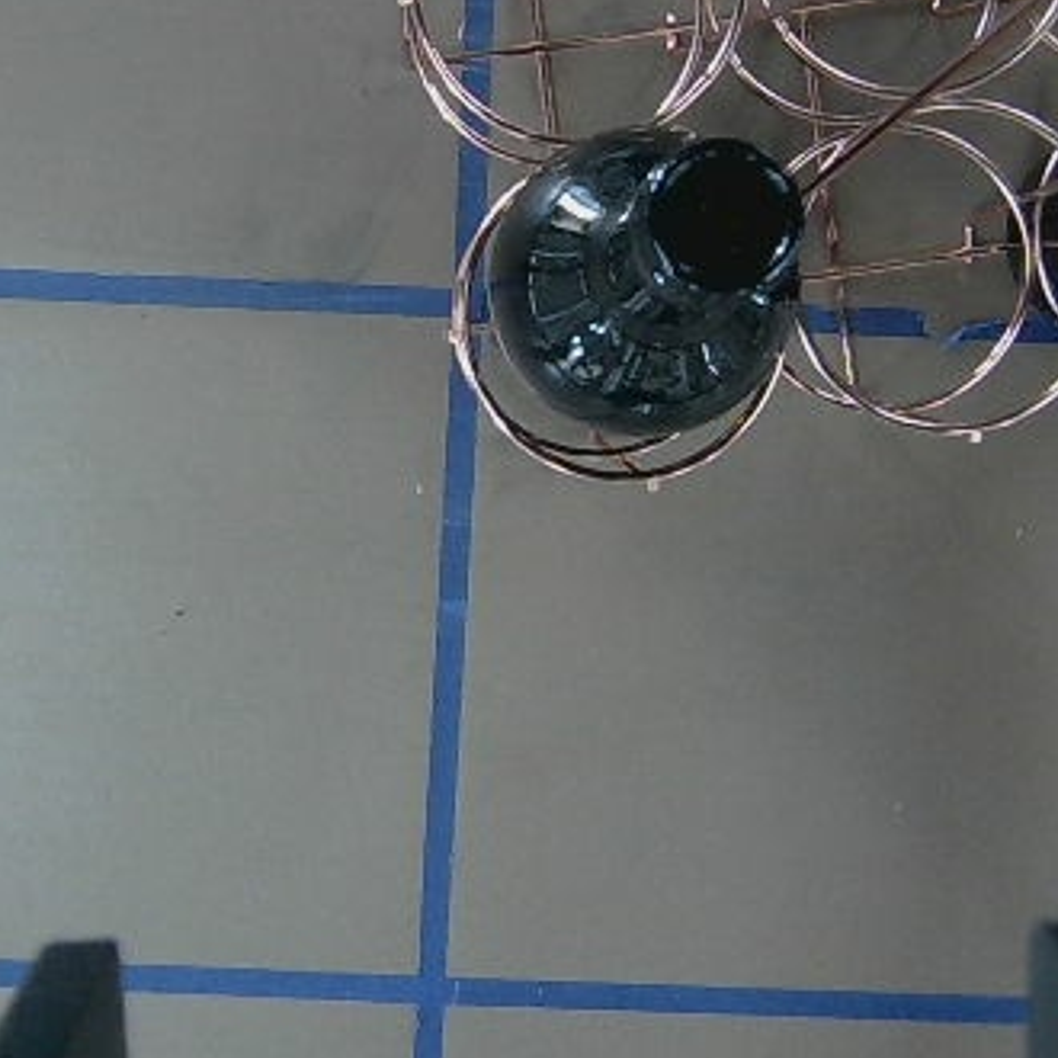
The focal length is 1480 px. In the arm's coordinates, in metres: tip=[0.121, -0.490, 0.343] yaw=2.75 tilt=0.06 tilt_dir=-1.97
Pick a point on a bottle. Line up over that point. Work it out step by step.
Bottle: at (646, 258)
Spot straight below the gripper: (496, 559)
Gap right in the image ≈ 0.021 m
Gap up in the image ≈ 0.083 m
Image right, in the arm's axes = (cos(yaw), sin(yaw)) = (cos(2.75), sin(2.75)) = (-0.924, 0.382)
Image up, in the arm's axes = (-sin(yaw), cos(yaw)) = (-0.382, -0.924)
Move = gap right × image right + gap up × image up = 0.021 × (-0.924, 0.382) + 0.083 × (-0.382, -0.924) = (-0.051, -0.069) m
New position = tip + move = (0.121, -0.490) + (-0.051, -0.069) = (0.070, -0.559) m
Distance to move = √((-0.051)² + (-0.069)²) = 0.086 m
Lined up before moving (within 0.02 m)? 0.086 ≥ 0.02, so no
